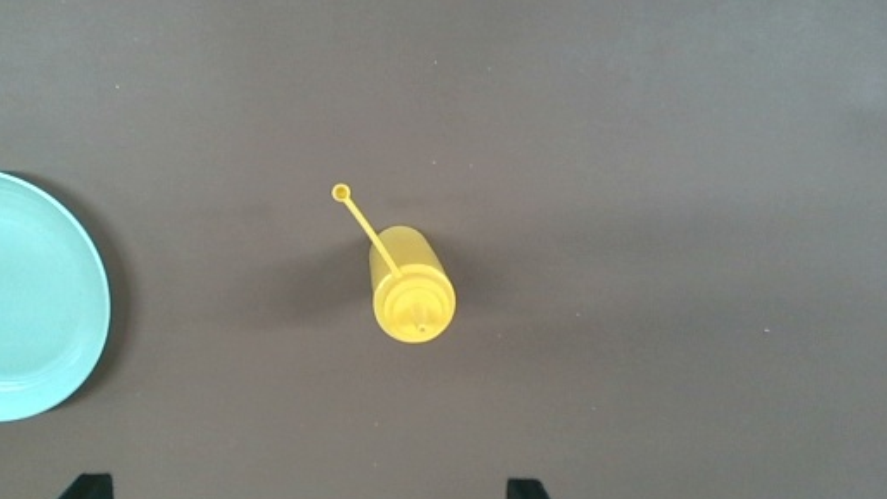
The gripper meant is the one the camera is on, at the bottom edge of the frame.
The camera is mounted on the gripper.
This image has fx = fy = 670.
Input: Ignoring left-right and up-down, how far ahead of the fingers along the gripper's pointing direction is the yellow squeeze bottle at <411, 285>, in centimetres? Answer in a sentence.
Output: Ignoring sideways offset, the yellow squeeze bottle at <411, 285> is ahead of the fingertips along the tool axis by 21.4 centimetres.
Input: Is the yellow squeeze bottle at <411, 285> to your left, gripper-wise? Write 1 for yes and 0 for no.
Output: 0
